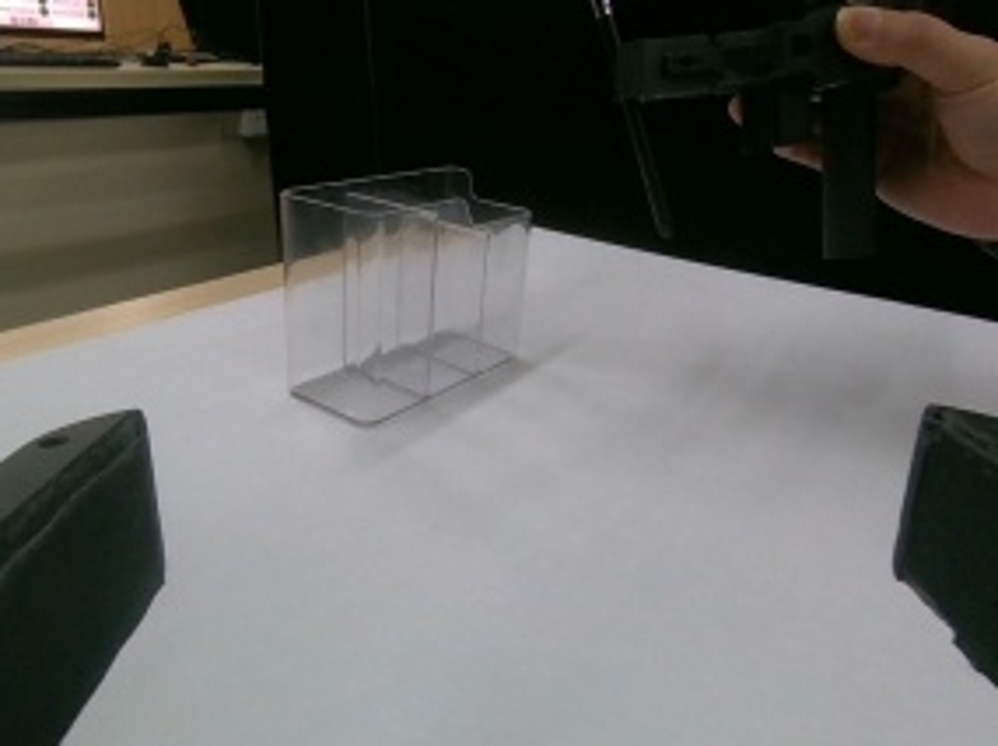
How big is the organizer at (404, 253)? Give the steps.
True span: about 12.3 cm
Edges: (402, 177), (413, 405)
Span in pixels = sqrt((413 - 402)^2 + (405 - 177)^2) = 228 px
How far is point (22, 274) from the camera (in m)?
1.47
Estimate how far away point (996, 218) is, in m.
0.34
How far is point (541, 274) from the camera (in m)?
0.60
